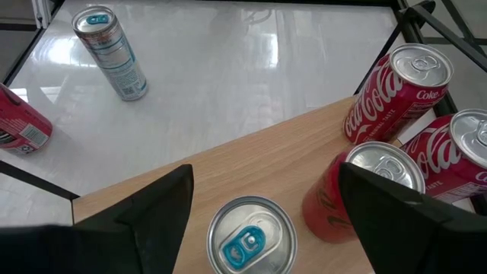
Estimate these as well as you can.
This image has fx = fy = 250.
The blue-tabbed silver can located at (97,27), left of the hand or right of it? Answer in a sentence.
In this image, the blue-tabbed silver can located at (97,27) sits on the gripper's left.

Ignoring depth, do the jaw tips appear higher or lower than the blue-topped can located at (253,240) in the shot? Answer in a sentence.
The jaw tips are higher in the shot.

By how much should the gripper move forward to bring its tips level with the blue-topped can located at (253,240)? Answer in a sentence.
Projected onto the approach axis, the distance from the fingertips to the blue-topped can located at (253,240) comes to 1.6 cm.

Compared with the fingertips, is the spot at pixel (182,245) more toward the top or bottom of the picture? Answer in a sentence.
The spot at pixel (182,245) is nearer the bottom of the picture than the fingertips.

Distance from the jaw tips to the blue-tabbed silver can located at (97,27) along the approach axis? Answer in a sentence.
The approach-axis offset between the TCP and the blue-tabbed silver can located at (97,27) is 23.1 cm.

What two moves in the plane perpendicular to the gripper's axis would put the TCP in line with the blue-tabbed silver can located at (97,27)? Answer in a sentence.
The alignment correction needed for the blue-tabbed silver can located at (97,27) in the gripper's frame is 18.7 cm to the left and 7.5 cm up.

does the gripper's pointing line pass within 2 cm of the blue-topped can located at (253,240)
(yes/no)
No

